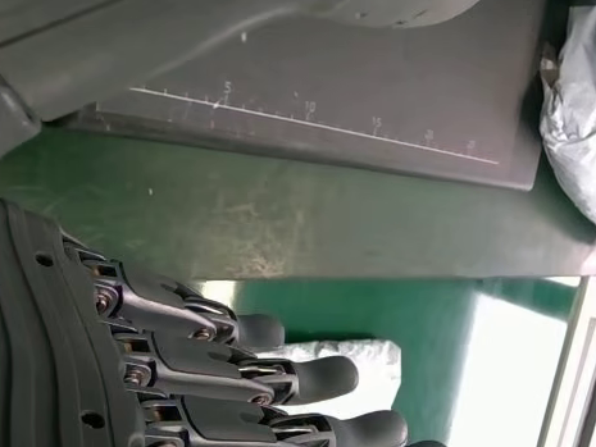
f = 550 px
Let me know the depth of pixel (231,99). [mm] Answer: I'd say 242 millimeters.
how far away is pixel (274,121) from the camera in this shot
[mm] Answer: It's roughly 258 millimeters from the lens.
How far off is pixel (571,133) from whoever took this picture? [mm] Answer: I'd say 382 millimeters.
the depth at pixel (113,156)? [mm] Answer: It's 240 millimeters away.
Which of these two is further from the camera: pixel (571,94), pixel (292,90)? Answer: It's pixel (571,94).
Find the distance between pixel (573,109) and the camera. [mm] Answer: I'd say 376 millimeters.
